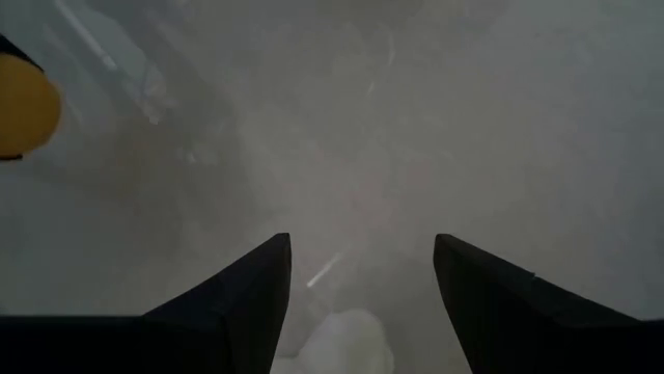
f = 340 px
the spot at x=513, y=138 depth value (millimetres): 201
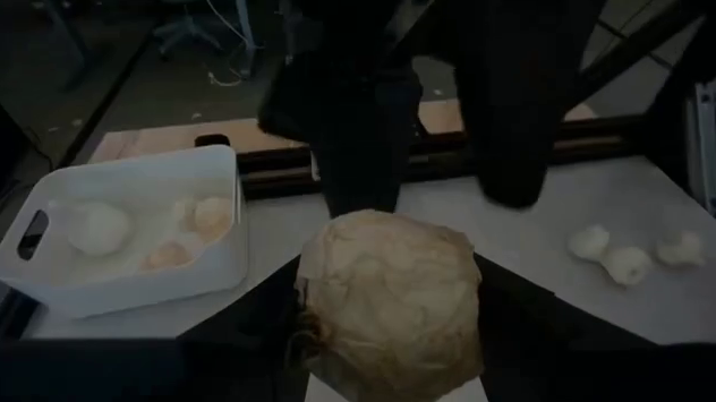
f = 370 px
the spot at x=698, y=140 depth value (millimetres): 416
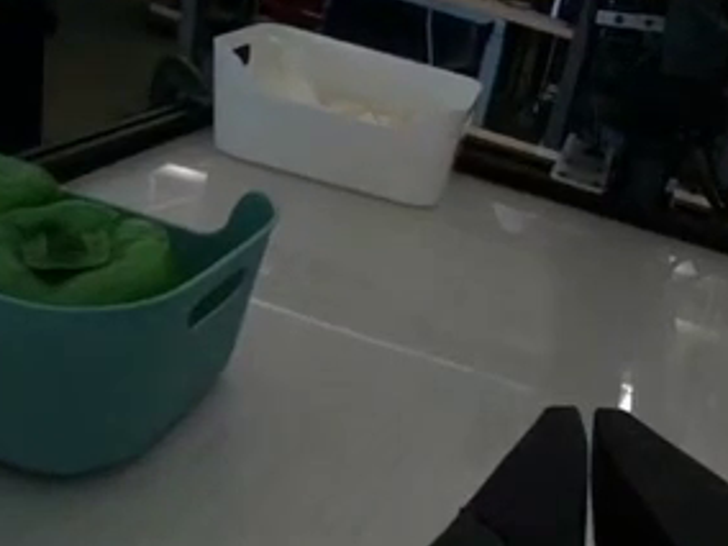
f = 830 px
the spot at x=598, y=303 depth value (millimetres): 570
